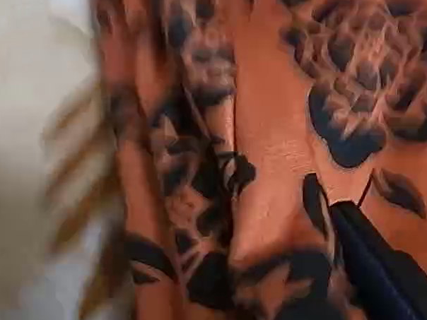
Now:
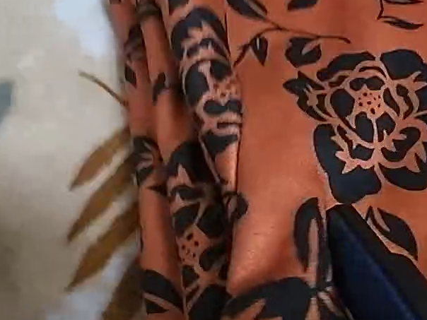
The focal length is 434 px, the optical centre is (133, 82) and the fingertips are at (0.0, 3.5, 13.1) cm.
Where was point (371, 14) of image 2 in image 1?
out of view
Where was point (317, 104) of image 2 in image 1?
[314, 53]
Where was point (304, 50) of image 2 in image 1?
out of view
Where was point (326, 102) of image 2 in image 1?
[324, 49]
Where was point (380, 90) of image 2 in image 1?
[382, 29]
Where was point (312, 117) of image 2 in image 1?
[308, 72]
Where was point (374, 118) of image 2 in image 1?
[376, 63]
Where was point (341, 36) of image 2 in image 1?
out of view
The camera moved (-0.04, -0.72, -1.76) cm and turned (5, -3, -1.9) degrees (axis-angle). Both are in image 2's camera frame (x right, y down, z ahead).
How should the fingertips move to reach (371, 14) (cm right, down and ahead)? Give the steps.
Same point in image 1: out of view, so can't triangulate
Depth ≈ 18.0 cm
Right of the camera ≈ 11.2 cm
Down from the camera ≈ -3.2 cm
Offset = (right, down, depth) - fingertips = (11.2, -3.2, 18.0) - (0.0, 3.5, 13.1) = (11.2, -6.7, 4.9) cm
Would closing now pinch that exact spot? no
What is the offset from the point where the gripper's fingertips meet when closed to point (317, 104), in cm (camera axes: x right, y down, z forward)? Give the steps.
Same point in image 1: (314, 53)
Lens distortion: large, but it has little effect on this depth
Corrected for the turn = (314, 53) rotated by (-5, 3, 1.9) degrees = (341, 97)
Disparity in x = 341 - 317 = 24 px
Pixels from centre = 341 - 133 = 208 px
Depth = (focal length · move right - pixels from centre · move ahead) / disparity = (434 · (-0.04) - 208 · (-1.76)) / 24 = (-17.36 - (-366.08)) / 24 = 348.72 / 24 = 14.5 cm
Right of the camera ≈ 6.6 cm
Down from the camera ≈ 0.8 cm
Offset = (right, down, depth) - fingertips = (6.6, 0.8, 14.5) - (0.0, 3.5, 13.1) = (6.6, -2.7, 1.4) cm
Would closing now pinch that exact spot? no
